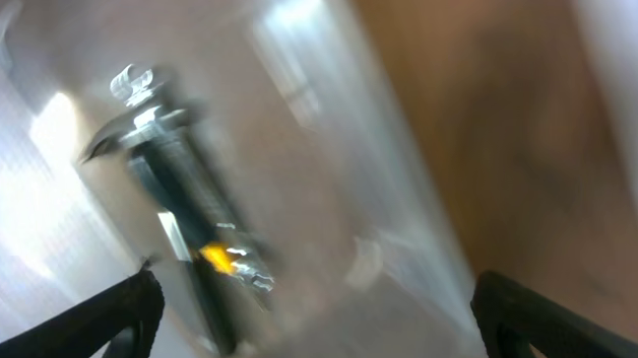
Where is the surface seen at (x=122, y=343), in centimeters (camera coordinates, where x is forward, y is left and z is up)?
(8.3, 5.0, -4.2)

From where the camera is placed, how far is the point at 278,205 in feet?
0.77

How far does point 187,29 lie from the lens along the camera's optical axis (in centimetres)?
20.5

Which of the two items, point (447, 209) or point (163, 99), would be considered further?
point (447, 209)

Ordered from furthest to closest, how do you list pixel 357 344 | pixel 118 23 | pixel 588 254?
pixel 588 254 > pixel 357 344 > pixel 118 23

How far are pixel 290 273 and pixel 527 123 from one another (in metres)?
0.22

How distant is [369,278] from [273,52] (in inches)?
7.11

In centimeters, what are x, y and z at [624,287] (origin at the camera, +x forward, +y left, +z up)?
(30.3, -27.9, -9.9)

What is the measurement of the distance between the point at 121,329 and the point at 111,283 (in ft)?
0.59

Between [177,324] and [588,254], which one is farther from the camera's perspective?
[588,254]

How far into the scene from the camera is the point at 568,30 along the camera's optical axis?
25.0 cm

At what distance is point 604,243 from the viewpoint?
29.1cm

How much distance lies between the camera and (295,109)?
0.739 feet

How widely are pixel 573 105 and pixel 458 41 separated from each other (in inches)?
4.43

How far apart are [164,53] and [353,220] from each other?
0.17m

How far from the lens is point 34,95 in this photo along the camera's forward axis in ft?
0.65

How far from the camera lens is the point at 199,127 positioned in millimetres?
217

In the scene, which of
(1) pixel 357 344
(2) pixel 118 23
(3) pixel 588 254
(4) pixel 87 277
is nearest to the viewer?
(2) pixel 118 23

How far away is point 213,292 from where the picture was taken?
0.781 feet

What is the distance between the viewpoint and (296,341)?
25.7cm

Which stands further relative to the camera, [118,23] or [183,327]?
[183,327]

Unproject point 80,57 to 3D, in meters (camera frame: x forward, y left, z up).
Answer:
(0.197, 0.146, 0.075)

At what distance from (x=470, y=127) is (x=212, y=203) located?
19.8 cm
